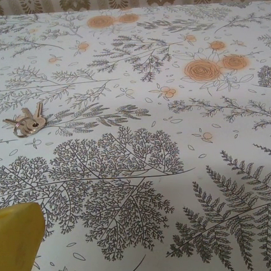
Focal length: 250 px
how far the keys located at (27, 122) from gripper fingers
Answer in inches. about 7.4 in
